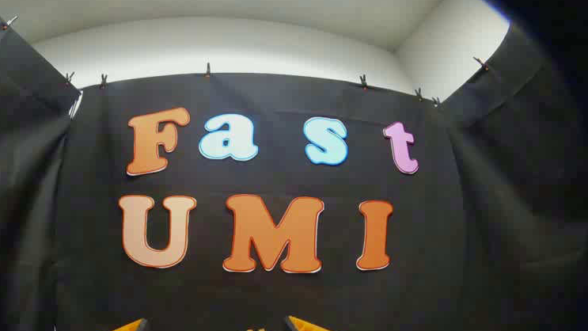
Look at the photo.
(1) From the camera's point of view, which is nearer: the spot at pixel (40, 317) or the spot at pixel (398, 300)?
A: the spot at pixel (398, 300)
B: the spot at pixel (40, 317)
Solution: B
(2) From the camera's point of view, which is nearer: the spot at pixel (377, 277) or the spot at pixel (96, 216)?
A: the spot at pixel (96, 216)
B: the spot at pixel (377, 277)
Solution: A
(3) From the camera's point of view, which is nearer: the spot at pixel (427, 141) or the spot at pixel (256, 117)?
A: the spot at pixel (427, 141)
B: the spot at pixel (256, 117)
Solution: B
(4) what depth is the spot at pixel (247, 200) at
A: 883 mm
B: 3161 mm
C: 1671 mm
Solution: A
